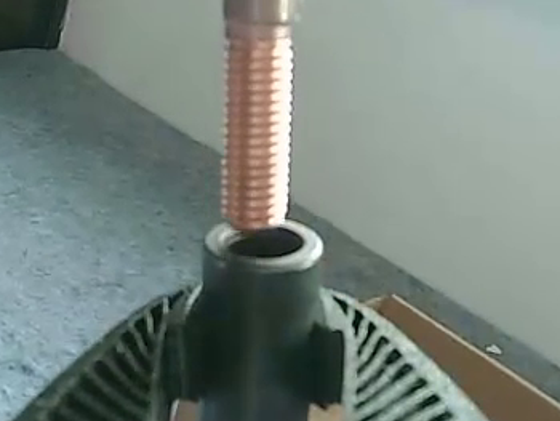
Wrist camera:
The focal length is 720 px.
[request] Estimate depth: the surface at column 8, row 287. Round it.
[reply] The surface at column 8, row 287 sits about 0.39 meters away.
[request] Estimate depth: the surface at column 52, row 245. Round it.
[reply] The surface at column 52, row 245 sits about 0.44 meters away.
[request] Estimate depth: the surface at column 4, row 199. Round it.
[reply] The surface at column 4, row 199 sits about 0.47 meters away.
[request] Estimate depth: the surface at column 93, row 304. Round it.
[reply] The surface at column 93, row 304 sits about 0.40 meters away.
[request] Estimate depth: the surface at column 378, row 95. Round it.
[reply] The surface at column 378, row 95 sits about 0.54 meters away.
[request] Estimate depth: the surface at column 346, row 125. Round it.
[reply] The surface at column 346, row 125 sits about 0.56 meters away.
